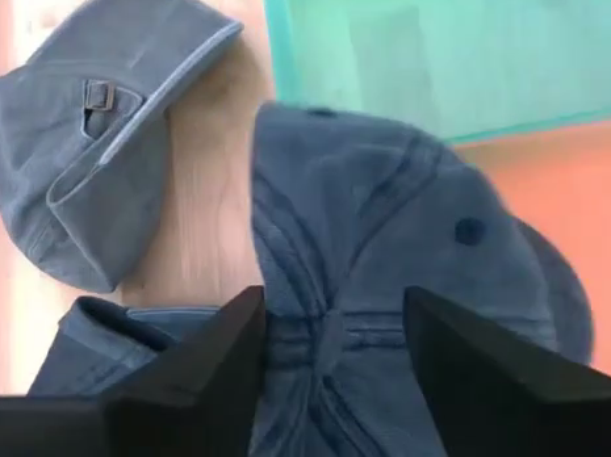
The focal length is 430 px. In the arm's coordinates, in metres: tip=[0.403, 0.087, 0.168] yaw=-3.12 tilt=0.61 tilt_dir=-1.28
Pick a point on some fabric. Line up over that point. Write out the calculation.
Fabric: pixel (71, 114)
Where the gripper would land: (329, 299)
Gap right in the image ~ -0.201 m
Gap up in the image ~ 0.146 m
Image right, in the arm's axes = (cos(yaw), sin(yaw)) = (cos(-3.12), sin(-3.12)) = (-1.000, -0.022)
Image up, in the arm's axes = (-sin(yaw), cos(yaw)) = (0.022, -1.000)
Move = gap right * image right + gap up * image up = -0.201 * (-1.000, -0.022) + 0.146 * (0.022, -1.000) = (0.204, -0.142) m
Goal = tip + move = (0.403, 0.087) + (0.204, -0.142) = (0.607, -0.055) m
Distance to move = sqrt(0.204**2 + (-0.142)**2) = 0.249 m
Lined up already (within 0.02 m)? 0.249 >= 0.02, so no
